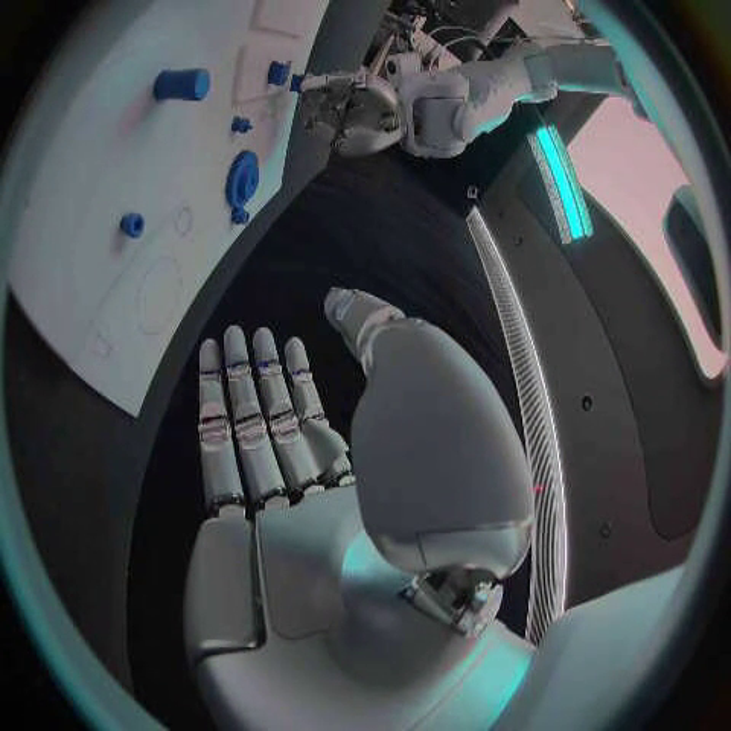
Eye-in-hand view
camera to pixel x=255, y=232 distance pls
Use centimeters. No need to be exact. Answer in a sentence.
From the lens, pixel x=255, y=232 is about 33 cm away.
Estimate the camera's range to pixel x=529, y=358. Use centimeters. No need to be exact. Answer in a sentence.
Pixel x=529, y=358 has a depth from the camera of 127 cm.
At what distance from the camera does pixel x=300, y=175 appear? Use centimeters. No need to be exact. Answer in a sentence.
The estimated depth of pixel x=300, y=175 from the camera is 43 cm.
Along the viewing direction, how far away is pixel x=230, y=177? Use centimeters. No need to be exact. Answer in a sentence.
The camera sees pixel x=230, y=177 at a depth of 17 cm.
Looking at this photo, what's the depth of pixel x=524, y=221? Use centimeters. No need to be exact. Answer in a sentence.
From the lens, pixel x=524, y=221 is about 161 cm away.
Could you estimate how far pixel x=521, y=264 is from the camera? Use centimeters. No need to be exact. Answer in a sentence.
By my estimate, pixel x=521, y=264 is 158 cm from the camera.
